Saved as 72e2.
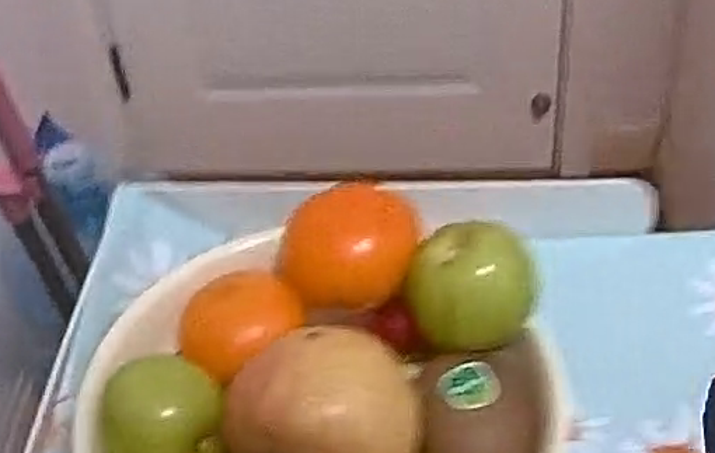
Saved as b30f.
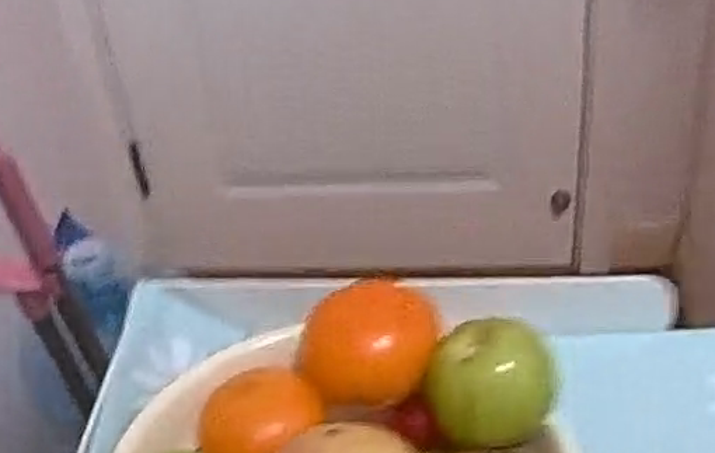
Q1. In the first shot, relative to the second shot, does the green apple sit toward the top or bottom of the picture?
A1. top

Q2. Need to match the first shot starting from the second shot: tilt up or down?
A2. down

